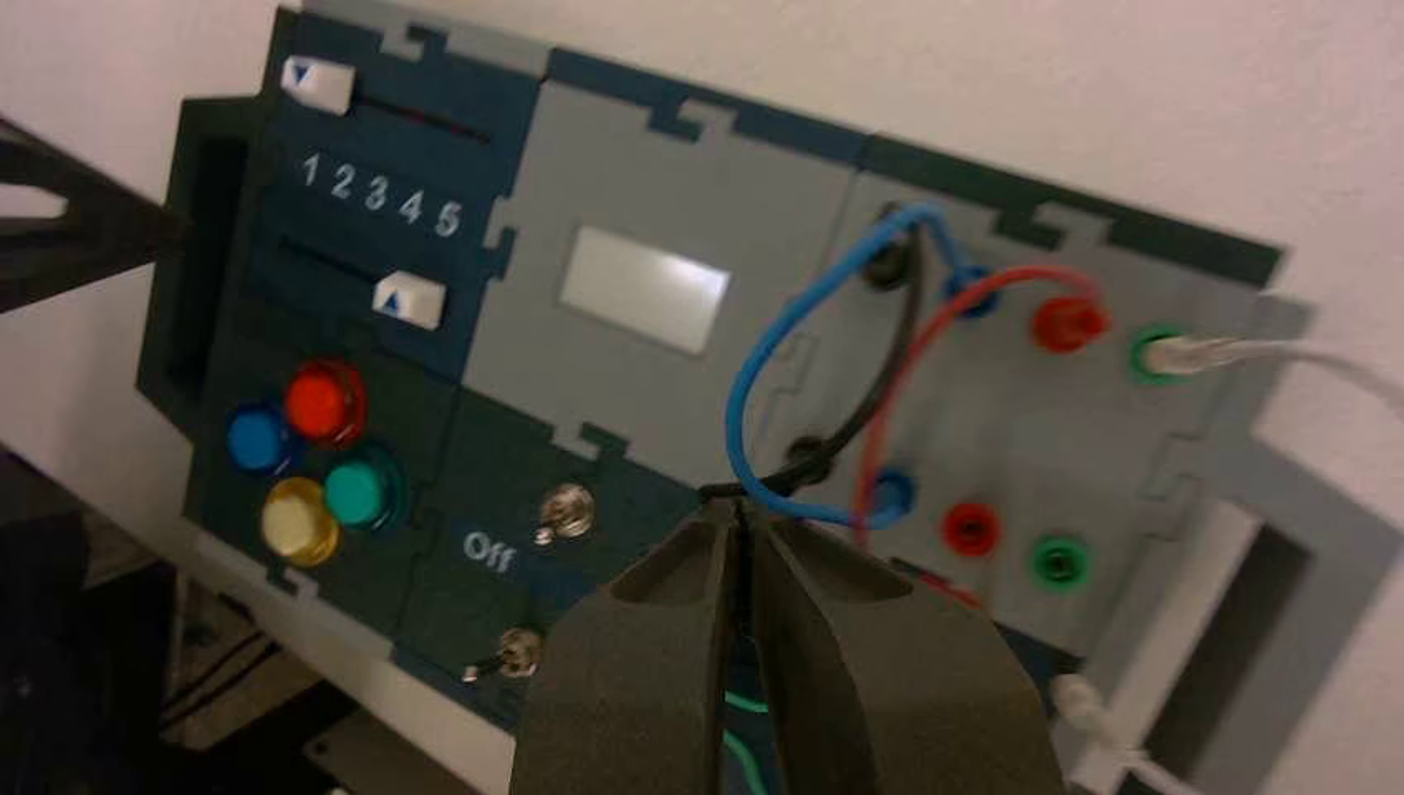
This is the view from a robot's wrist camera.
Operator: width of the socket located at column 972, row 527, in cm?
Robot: 1.5 centimeters, roughly.
